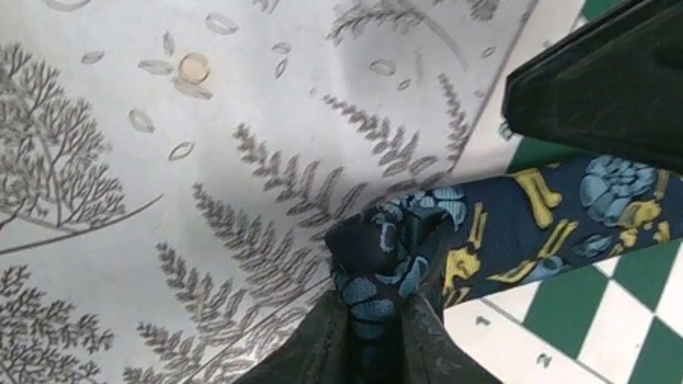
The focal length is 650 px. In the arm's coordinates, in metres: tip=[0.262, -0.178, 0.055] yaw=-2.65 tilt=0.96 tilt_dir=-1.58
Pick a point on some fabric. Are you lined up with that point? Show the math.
Fabric: at (472, 239)
Where the gripper would land if lowered vertically: (286, 279)
Offset right in the picture ≈ 0.056 m
Offset up in the picture ≈ 0.010 m
Picture right, in the arm's axes = (cos(yaw), sin(yaw)) = (cos(-2.65), sin(-2.65)) = (-0.882, -0.472)
Picture up, in the arm's axes = (-sin(yaw), cos(yaw)) = (0.472, -0.882)
Move = offset right × picture right + offset up × picture up = 0.056 × (-0.882, -0.472) + 0.010 × (0.472, -0.882) = (-0.045, -0.035) m
Goal = tip + move = (0.262, -0.178) + (-0.045, -0.035) = (0.217, -0.213) m
Length of the move = √((-0.045)² + (-0.035)²) = 0.057 m
Lined up (within 0.02 m)? 0.057 ≥ 0.02, so no
